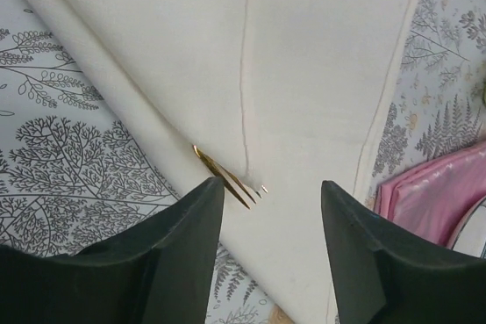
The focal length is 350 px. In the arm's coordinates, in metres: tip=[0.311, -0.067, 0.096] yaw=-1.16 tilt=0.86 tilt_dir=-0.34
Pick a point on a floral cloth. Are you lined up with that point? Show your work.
Floral cloth: at (79, 183)
Going straight down, the gripper lands at: (197, 148)
Gap right in the picture ≈ -0.063 m
Gap up in the picture ≈ -0.011 m
Picture right, in the arm's axes = (cos(yaw), sin(yaw)) = (cos(-1.16), sin(-1.16)) = (0.399, -0.917)
Picture up, in the arm's axes = (-sin(yaw), cos(yaw)) = (0.917, 0.399)
Move = gap right × picture right + gap up × picture up = -0.063 × (0.399, -0.917) + (-0.011) × (0.917, 0.399) = (-0.035, 0.053) m
Goal = tip + move = (0.311, -0.067) + (-0.035, 0.053) = (0.276, -0.014) m
Length of the move = √((-0.035)² + 0.053²) = 0.064 m
Lined up (within 0.02 m)? 0.064 ≥ 0.02, so no
